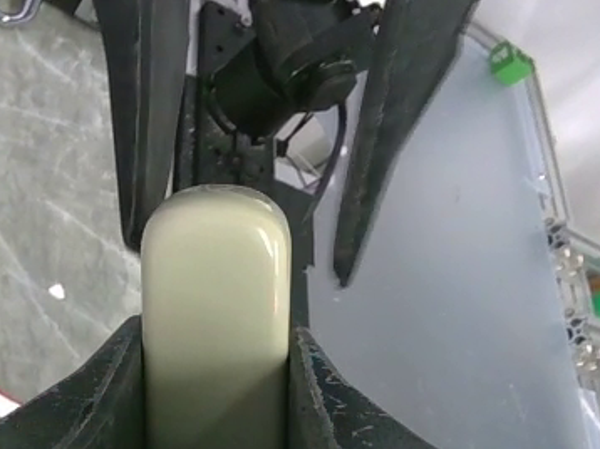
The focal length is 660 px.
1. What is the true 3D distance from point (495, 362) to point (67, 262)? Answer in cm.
It comes to 42.1 cm.
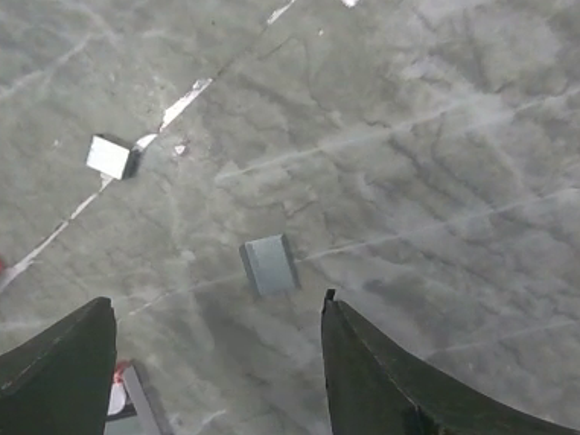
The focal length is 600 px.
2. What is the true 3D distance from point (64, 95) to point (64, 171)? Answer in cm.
It comes to 2.3 cm.
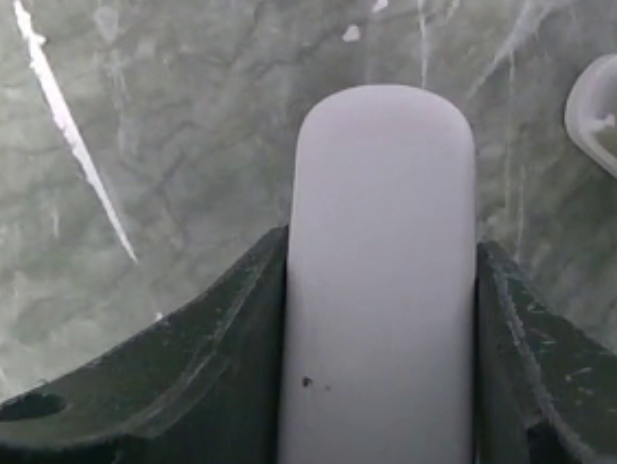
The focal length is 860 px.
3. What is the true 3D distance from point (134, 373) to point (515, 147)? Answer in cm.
It comes to 16.0 cm.
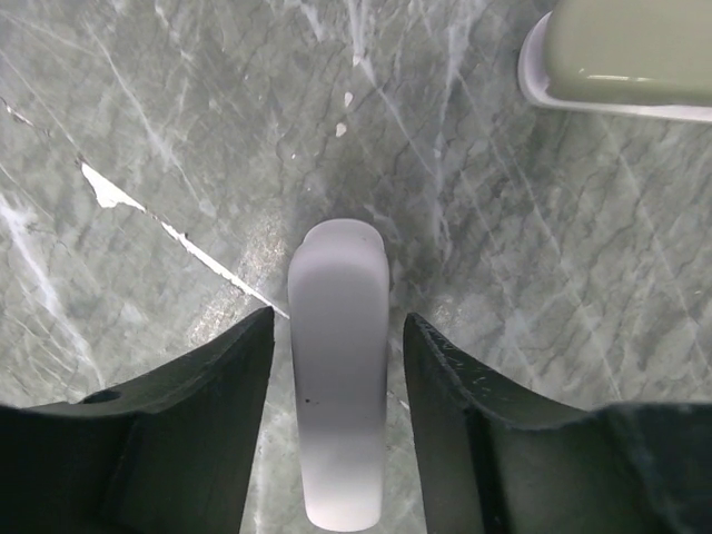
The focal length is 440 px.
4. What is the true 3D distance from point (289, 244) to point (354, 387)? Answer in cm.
It comes to 6.4 cm.
